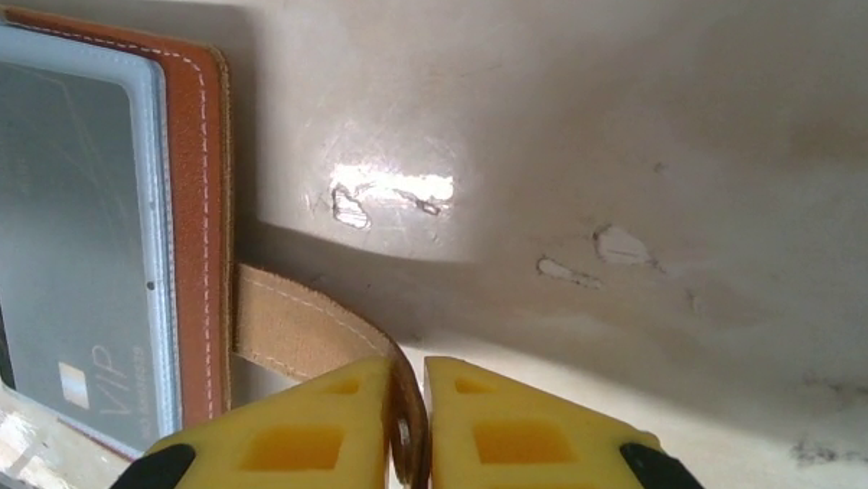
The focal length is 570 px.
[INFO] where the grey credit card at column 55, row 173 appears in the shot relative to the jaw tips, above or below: above
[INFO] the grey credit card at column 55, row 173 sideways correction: left 7.5 cm
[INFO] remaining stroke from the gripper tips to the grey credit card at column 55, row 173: 3.8 cm
